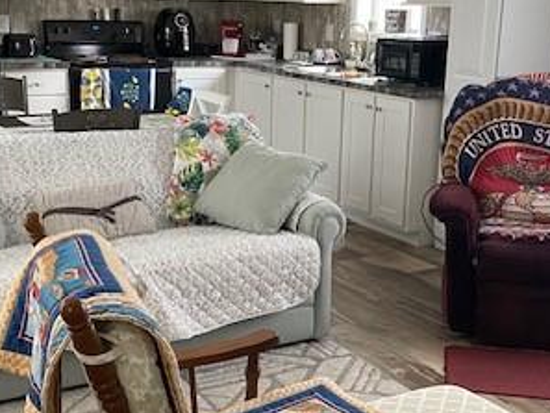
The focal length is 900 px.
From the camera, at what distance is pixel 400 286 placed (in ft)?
15.3

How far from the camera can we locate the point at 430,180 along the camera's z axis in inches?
208

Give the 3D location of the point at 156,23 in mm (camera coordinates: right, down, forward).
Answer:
(-968, -1496, 7398)

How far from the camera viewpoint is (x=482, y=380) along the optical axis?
3.51 metres

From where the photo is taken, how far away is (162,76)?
22.2 feet

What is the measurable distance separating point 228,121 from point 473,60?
162cm

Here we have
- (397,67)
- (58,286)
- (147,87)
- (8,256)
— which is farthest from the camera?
(147,87)

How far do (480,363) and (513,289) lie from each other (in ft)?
1.15

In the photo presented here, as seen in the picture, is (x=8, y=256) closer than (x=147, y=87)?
Yes

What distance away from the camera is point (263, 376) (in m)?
3.50

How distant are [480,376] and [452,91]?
6.70ft

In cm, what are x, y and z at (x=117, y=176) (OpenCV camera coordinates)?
(-68, -13, 389)

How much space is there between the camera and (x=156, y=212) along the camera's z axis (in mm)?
3918

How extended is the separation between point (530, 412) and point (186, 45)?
4.79 metres

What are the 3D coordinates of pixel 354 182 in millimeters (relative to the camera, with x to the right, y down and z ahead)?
(505, -152, 5724)

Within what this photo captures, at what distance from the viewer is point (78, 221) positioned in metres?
3.53

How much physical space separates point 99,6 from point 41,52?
2.10 ft

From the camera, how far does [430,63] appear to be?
17.6 feet

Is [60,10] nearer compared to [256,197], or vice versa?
[256,197]

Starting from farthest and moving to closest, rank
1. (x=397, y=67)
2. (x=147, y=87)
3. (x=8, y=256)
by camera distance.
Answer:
1. (x=147, y=87)
2. (x=397, y=67)
3. (x=8, y=256)

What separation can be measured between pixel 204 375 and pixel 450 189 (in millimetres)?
1387

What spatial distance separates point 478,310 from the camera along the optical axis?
3.85 meters

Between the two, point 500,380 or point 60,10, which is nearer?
point 500,380
